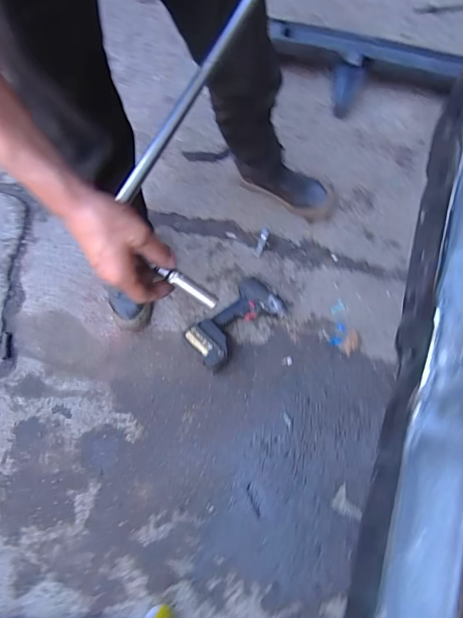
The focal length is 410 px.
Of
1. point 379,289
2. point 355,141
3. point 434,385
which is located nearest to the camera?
point 434,385

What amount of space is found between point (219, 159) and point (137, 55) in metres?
0.454

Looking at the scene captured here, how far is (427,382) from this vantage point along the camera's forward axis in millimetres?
348

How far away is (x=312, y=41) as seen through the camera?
1.228m

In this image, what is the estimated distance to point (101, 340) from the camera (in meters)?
1.052

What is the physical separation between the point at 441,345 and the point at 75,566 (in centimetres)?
91.5

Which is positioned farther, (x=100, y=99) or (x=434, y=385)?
(x=100, y=99)

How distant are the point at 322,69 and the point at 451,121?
0.870m

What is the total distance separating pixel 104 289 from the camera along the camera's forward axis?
3.581 feet

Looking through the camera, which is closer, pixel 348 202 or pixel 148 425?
pixel 148 425

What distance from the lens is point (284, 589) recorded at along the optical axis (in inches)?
32.69

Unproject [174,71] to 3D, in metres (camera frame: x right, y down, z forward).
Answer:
(-0.167, -0.692, 1.314)

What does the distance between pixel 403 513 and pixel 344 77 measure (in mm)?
1223

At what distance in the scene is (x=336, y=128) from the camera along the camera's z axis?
1.229m

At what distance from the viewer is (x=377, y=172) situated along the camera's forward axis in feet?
3.908

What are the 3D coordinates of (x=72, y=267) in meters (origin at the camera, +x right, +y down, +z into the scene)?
(-0.426, -0.104, 1.131)

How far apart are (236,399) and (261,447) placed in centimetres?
13.0

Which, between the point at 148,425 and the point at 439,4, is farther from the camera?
the point at 439,4

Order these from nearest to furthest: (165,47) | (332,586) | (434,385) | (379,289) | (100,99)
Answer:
(434,385), (100,99), (332,586), (379,289), (165,47)

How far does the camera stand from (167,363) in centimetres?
102.5

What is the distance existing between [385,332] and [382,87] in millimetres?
709

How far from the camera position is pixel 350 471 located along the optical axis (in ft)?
3.018

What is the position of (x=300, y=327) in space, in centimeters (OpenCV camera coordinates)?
(17.6, 5.3, 103.8)
